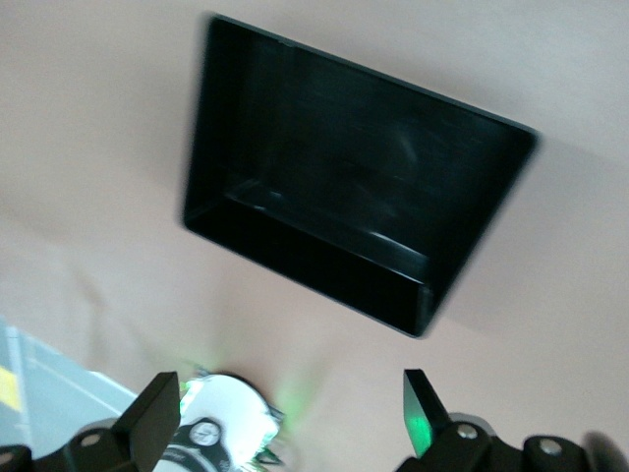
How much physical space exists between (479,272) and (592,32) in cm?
26.6

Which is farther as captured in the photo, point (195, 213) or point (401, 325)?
point (195, 213)

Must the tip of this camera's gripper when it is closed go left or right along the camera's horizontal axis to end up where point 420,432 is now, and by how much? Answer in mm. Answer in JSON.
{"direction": "right", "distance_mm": 44}

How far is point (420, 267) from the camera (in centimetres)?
49.4

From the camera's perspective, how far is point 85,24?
1.705ft

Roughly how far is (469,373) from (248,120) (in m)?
0.458

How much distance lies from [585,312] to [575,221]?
0.115 m

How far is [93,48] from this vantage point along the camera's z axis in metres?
0.530

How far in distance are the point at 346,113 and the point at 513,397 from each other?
44.2 cm

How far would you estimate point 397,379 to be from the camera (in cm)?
57.7

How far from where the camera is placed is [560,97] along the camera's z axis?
37.0 centimetres

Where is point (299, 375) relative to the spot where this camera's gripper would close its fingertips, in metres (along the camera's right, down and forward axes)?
(-0.019, 0.174, 0.481)

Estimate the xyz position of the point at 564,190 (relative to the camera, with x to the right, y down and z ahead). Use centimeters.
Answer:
(26.3, -5.0, 40.0)

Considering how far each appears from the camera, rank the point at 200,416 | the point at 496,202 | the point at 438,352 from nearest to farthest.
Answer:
the point at 496,202 < the point at 438,352 < the point at 200,416

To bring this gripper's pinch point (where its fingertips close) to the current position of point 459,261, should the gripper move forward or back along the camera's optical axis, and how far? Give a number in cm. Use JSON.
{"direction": "forward", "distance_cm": 23.7}

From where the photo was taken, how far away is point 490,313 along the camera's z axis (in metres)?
0.483

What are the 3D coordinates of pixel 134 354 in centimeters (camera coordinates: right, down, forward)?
(-38.3, 24.5, 79.1)

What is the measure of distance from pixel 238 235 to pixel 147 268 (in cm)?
27.8

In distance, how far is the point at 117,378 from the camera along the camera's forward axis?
85.1 cm

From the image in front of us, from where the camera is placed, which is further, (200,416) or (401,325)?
(200,416)

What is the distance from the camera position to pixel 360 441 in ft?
2.157

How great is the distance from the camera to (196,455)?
22.82 inches

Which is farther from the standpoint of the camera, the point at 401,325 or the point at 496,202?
the point at 401,325

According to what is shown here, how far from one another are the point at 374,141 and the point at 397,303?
0.640 ft

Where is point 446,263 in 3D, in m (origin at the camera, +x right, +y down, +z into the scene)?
(0.155, 0.030, 0.454)

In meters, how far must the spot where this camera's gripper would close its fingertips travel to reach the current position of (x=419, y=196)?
0.341

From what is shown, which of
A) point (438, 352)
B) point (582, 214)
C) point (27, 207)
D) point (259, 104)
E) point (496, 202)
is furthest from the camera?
point (27, 207)
